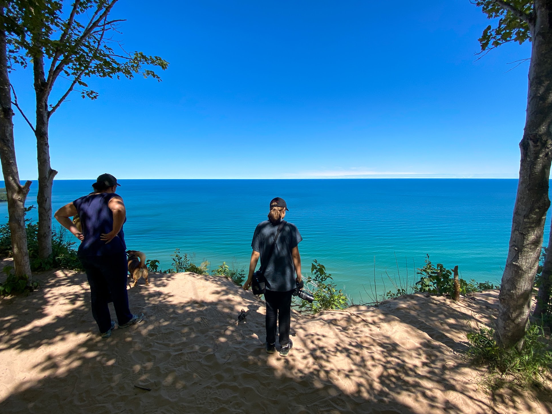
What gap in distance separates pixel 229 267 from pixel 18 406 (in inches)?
494

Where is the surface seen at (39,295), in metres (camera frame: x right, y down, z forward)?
(-4.65, 1.75, 4.73)

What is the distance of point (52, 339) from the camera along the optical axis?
3609 millimetres

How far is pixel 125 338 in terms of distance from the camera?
143 inches

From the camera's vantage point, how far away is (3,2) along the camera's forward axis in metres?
4.09

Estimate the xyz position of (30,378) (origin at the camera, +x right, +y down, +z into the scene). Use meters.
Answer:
(-2.97, 2.07, 2.92)

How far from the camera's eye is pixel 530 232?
9.25 feet

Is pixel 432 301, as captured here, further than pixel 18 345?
Yes

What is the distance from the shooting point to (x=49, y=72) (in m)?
5.55

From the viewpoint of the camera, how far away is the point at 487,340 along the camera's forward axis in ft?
10.7

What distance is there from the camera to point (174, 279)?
610 cm

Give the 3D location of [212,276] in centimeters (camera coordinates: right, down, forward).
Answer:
(-179, 198, 668)

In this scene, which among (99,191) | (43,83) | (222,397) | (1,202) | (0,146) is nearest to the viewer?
(222,397)

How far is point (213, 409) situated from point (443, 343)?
355cm

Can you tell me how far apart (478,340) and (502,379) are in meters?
0.55

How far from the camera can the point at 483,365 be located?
10.1ft

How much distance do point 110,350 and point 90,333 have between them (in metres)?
0.65

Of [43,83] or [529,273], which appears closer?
[529,273]

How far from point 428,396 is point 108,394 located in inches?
145

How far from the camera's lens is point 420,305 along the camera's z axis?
5.03 metres

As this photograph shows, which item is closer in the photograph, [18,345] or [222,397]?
[222,397]

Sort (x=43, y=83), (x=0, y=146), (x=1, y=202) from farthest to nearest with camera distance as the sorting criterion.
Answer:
(x=1, y=202)
(x=43, y=83)
(x=0, y=146)

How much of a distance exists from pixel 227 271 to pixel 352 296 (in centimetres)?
606
